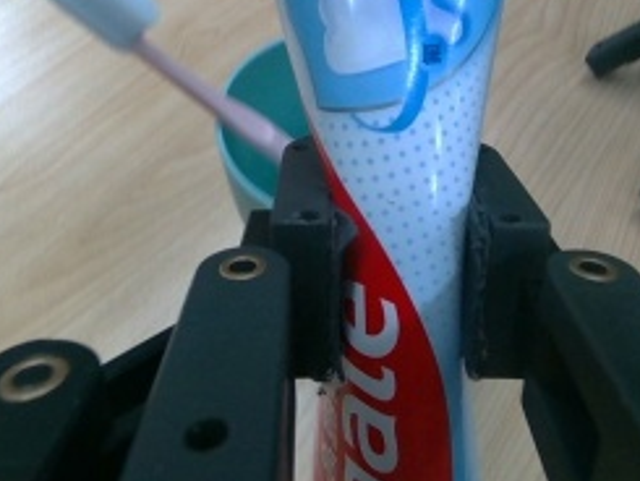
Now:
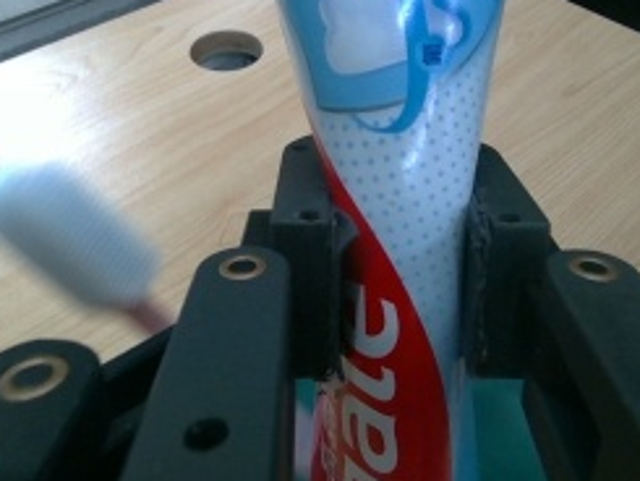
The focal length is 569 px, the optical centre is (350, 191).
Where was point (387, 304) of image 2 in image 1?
moved
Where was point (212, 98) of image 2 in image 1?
out of view
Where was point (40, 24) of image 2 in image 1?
out of view
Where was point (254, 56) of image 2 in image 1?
out of view
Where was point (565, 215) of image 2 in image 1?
hidden
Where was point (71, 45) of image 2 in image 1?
out of view
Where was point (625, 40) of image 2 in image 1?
out of view
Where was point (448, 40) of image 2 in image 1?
moved
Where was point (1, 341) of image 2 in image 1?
[24, 139]
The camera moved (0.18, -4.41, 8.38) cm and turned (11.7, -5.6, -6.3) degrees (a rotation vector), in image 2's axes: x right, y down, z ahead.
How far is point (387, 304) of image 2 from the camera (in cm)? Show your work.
In image 1: it moved, so can't triangulate
Estimated depth ≈ 8.7 cm
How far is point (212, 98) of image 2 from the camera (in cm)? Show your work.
In image 1: out of view, so can't triangulate
Estimated depth ≈ 34.8 cm
